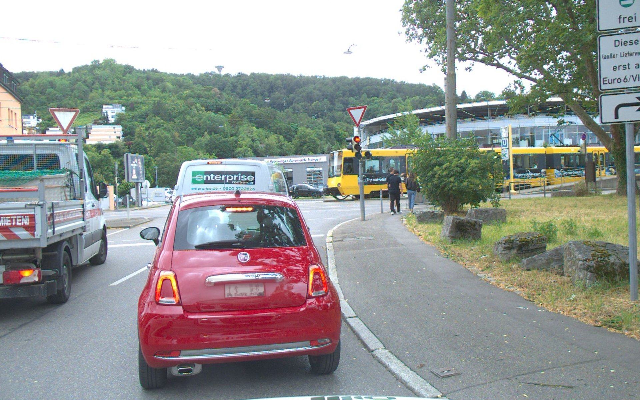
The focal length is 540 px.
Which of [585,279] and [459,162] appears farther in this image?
[459,162]

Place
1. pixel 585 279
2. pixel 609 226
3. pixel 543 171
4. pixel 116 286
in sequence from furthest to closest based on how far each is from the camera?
pixel 543 171 > pixel 609 226 > pixel 116 286 > pixel 585 279

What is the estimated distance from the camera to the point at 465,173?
1770 centimetres

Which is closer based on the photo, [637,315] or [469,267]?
[637,315]

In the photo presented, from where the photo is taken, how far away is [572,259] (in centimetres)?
740

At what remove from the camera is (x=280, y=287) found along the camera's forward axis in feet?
13.6

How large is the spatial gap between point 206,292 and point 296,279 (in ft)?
2.22

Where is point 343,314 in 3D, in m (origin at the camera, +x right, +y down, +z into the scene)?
(0.14, 0.89, 4.24)

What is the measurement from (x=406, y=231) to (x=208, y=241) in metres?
10.8

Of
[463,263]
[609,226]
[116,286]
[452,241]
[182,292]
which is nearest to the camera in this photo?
[182,292]

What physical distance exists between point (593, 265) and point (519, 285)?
1.08 meters

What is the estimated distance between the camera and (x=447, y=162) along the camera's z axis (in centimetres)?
1804

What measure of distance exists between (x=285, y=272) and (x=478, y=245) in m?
6.93

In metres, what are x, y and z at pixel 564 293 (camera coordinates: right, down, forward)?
(2.92, 1.13, 6.58)

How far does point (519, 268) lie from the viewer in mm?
8364

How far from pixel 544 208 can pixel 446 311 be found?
14.4 m

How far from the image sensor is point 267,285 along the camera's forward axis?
13.5ft

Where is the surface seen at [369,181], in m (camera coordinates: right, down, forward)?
(3.09, -1.00, 37.42)

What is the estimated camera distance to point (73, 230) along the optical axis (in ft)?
25.3

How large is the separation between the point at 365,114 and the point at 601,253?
1333 centimetres

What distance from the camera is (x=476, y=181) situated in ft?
57.5

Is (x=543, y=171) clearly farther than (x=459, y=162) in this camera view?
Yes

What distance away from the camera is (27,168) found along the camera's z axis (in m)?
8.54
